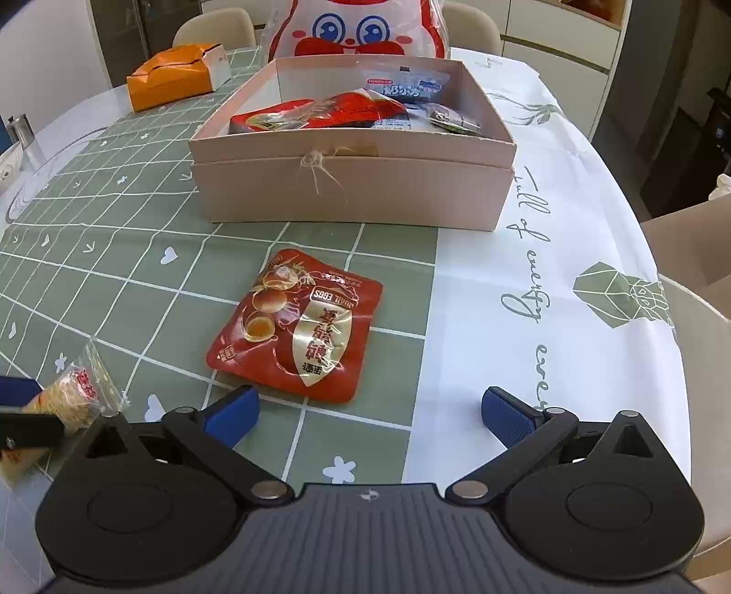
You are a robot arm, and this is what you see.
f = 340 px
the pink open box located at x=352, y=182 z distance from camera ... 19.0cm
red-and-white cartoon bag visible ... Yes
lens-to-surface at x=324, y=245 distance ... 20.3cm
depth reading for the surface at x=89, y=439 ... 5.7cm
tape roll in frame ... No
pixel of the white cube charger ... No white cube charger in view
